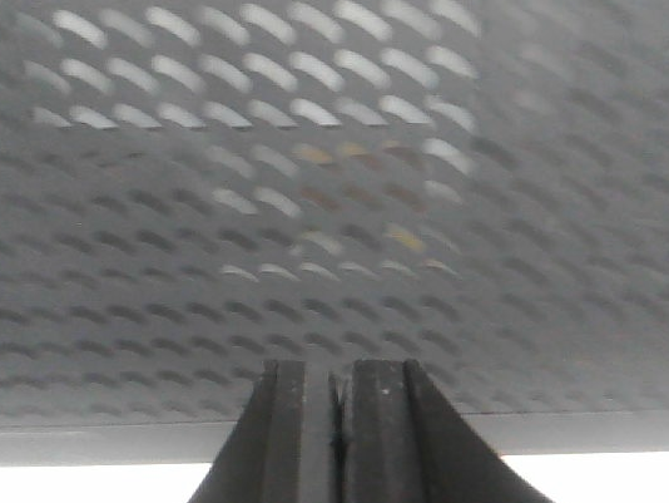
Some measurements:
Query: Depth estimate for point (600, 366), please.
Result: around 26.6 centimeters
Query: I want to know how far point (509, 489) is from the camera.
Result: around 6.9 centimeters
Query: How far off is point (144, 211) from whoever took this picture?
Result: around 24.1 centimeters
